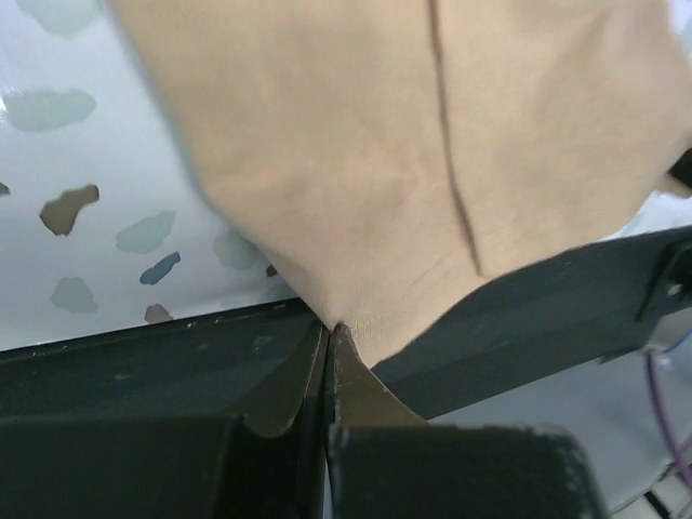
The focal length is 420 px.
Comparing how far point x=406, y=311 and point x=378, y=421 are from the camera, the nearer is point x=378, y=421.
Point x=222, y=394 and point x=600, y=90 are 8.4 inches apart.
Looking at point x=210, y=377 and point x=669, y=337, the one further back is point x=669, y=337.
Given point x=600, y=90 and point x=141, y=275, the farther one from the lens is point x=600, y=90.
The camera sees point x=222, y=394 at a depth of 7.3 inches.
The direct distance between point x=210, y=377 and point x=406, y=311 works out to 3.5 inches.
